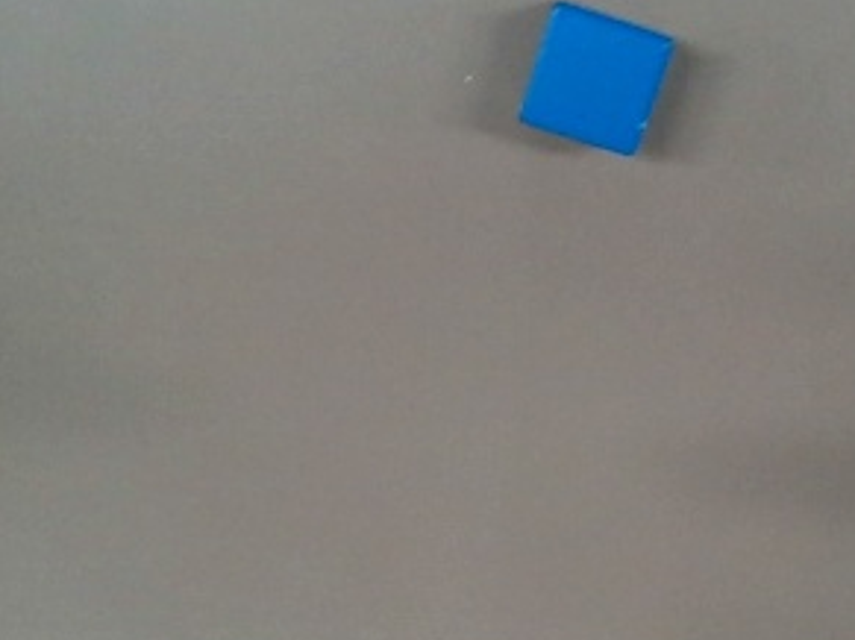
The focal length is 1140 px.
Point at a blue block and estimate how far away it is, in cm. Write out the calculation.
Position in the image: (600, 71)
Endpoints: (536, 59), (656, 99)
Size in the image = sqrt((656 - 536)^2 + (99 - 59)^2) = 126 px
Actual size: about 5.0 cm
Depth = focal length * actual size / size in the image = 1140 * 5.0 / 126 = 45.2 cm
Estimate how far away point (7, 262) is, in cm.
55.5
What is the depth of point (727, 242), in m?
0.52
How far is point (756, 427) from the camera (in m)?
0.55
